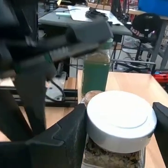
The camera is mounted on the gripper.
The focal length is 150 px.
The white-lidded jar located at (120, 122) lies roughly 25 mm from the fingertips.
